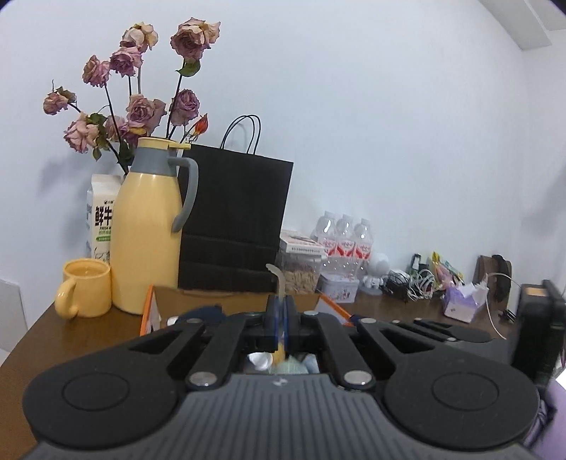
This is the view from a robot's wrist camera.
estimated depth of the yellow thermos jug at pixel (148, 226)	40 centimetres
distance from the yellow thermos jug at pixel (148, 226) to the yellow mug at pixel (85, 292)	16 centimetres
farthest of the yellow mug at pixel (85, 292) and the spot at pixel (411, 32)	the spot at pixel (411, 32)
